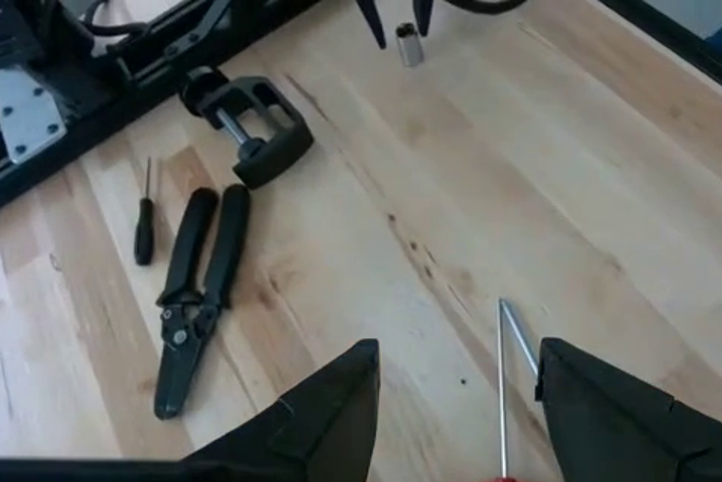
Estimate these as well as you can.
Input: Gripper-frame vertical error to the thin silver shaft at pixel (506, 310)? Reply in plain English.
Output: In the gripper's frame, the vertical correction needed to align with the thin silver shaft at pixel (506, 310) is 6.0 cm down.
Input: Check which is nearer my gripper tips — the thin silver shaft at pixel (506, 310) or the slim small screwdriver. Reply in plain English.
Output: Out of the thin silver shaft at pixel (506, 310) and the slim small screwdriver, the TCP is closer to the thin silver shaft.
